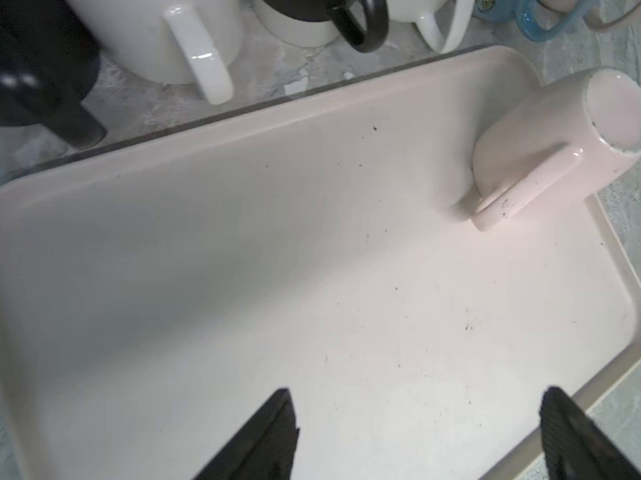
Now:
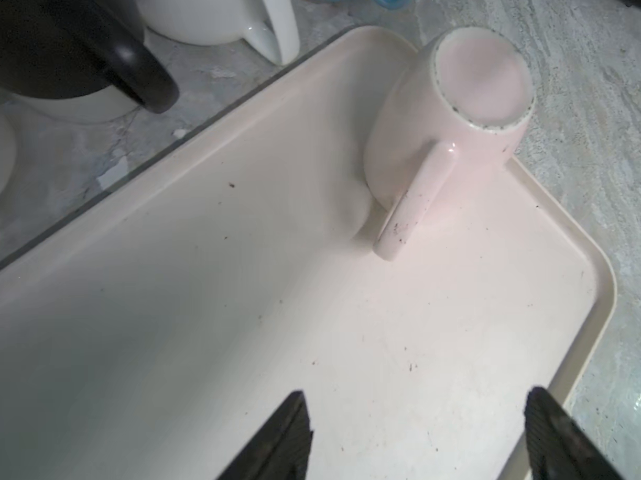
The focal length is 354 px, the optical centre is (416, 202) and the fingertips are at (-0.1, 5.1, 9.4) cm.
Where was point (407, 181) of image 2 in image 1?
[525, 170]
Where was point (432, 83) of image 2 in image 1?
[580, 99]
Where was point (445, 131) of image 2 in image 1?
[578, 138]
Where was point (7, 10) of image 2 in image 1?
out of view
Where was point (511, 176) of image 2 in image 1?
[587, 210]
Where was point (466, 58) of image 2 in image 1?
[610, 91]
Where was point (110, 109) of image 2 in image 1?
[311, 39]
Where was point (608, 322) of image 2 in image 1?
[635, 366]
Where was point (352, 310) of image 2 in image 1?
[436, 261]
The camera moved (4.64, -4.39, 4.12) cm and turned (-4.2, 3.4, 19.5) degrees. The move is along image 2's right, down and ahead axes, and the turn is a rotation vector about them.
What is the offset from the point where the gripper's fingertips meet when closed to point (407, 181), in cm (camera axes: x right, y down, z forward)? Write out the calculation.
Same point in image 1: (525, 170)
Lens distortion: small
Corrected for the turn = (525, 170) rotated by (4.2, -3.4, -19.5) degrees = (483, 114)
Disparity in x = 483 - 407 = 76 px
Pixels from centre = 483 - 416 = 67 px
Depth = (focal length * move right - pixels from centre * move ahead) / disparity = (354 * 4.64 - 67 * 4.12) / 76 = (1642.56 - 276.04) / 76 = 1366.52 / 76 = 18.0 cm
Right of the camera = (x - centre x) * depth / focal length = (407 - 416) * 18.0 / 354 = -0.5 cm
Down from the camera = (y - centre y) * depth / focal length = (181 - 202) * 18.0 / 354 = -1.1 cm
Offset = (right, down, depth) - fingertips = (-0.5, -1.1, 18.0) - (-0.1, 5.1, 9.4) = (-0.4, -6.2, 8.6) cm
Would the fingertips close on that exact spot? no
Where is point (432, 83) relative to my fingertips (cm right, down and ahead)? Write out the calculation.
Same point in image 1: (580, 99)
Lens distortion: small
Corrected for the turn = (580, 99) rotated by (4.2, -3.4, -19.5) degrees = (512, 27)
Disparity in x = 512 - 432 = 80 px
Pixels from centre = 512 - 416 = 96 px
Depth = (focal length * move right - pixels from centre * move ahead) / disparity = (354 * 4.64 - 96 * 4.12) / 80 = (1642.56 - 395.52) / 80 = 1247.04 / 80 = 15.6 cm
Right of the camera ~ 0.7 cm
Down from the camera ~ -4.9 cm
Offset = (right, down, depth) - fingertips = (0.7, -4.9, 15.6) - (-0.1, 5.1, 9.4) = (0.8, -10.0, 6.2) cm
Would the fingertips close on that exact spot? no
